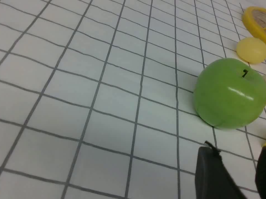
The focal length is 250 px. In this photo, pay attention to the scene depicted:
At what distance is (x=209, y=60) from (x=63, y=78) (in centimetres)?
23.7

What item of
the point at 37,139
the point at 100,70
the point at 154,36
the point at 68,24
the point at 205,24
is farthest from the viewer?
the point at 205,24

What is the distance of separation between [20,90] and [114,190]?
0.121m

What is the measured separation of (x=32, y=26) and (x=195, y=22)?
0.973 feet

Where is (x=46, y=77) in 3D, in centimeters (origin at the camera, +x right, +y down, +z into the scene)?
(-8.4, -2.1, 24.7)

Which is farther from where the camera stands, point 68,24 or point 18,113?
point 68,24

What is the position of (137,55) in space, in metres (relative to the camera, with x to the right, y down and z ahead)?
(0.005, -0.058, 0.329)

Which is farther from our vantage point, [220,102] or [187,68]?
[187,68]

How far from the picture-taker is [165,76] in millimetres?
322

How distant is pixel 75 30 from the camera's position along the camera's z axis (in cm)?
31.5

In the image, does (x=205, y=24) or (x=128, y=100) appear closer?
(x=128, y=100)

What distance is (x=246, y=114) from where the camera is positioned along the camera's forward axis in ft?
0.837

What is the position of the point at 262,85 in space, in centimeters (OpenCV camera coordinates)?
(13.7, -1.5, 26.2)

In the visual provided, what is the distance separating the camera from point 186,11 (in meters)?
0.484

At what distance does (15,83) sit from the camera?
22.9 cm

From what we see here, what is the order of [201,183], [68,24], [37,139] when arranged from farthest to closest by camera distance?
[68,24] → [37,139] → [201,183]

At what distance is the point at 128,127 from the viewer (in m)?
0.243

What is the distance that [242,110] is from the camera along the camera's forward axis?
0.825ft

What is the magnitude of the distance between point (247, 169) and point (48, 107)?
0.695ft

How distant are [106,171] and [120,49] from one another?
0.171 meters

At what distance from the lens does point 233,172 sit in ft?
0.834

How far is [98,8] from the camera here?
0.369 m

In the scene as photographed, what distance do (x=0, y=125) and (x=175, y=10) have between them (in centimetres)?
37.7
